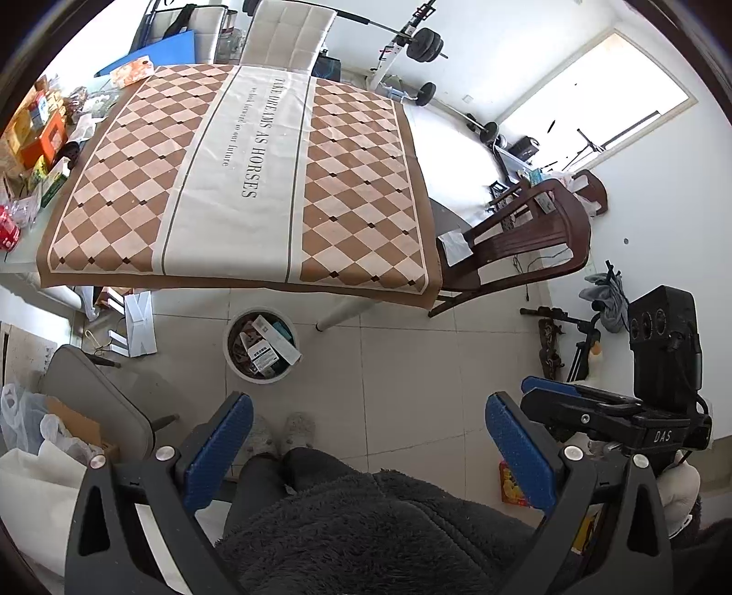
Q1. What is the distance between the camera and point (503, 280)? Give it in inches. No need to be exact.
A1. It's about 42 in away.

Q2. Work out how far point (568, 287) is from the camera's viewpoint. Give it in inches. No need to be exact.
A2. Around 75 in.

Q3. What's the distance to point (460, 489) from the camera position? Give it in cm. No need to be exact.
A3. About 130 cm from the camera.

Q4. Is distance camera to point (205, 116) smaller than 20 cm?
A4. No.

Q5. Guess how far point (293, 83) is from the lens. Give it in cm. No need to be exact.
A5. That's 59 cm.

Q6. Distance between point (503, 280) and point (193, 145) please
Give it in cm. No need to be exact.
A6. Somewhere around 114 cm.

